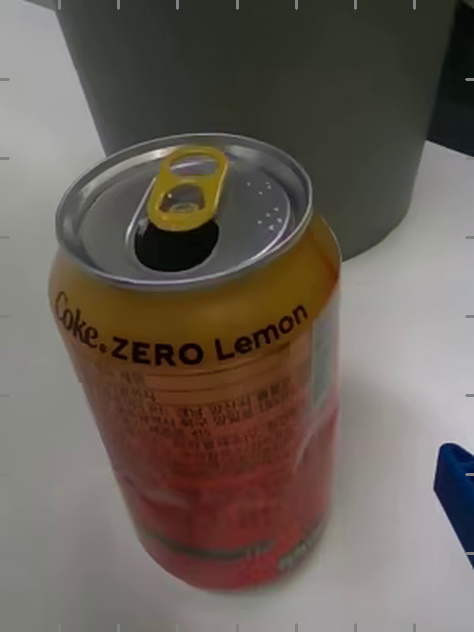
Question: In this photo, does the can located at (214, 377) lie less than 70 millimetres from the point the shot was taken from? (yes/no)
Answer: No.

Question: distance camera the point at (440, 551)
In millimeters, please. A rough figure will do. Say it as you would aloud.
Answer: Two hundred ten millimetres.

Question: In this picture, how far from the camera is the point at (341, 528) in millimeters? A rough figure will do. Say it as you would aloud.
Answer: Two hundred eighteen millimetres.

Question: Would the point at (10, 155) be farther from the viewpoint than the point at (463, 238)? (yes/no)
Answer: Yes.

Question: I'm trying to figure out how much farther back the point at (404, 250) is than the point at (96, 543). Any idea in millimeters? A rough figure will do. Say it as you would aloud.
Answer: Ninety-six millimetres.

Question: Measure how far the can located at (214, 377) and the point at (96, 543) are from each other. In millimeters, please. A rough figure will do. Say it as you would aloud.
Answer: One hundred twenty-one millimetres.

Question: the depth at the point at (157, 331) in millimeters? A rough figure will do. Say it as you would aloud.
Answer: One hundred twenty-three millimetres.

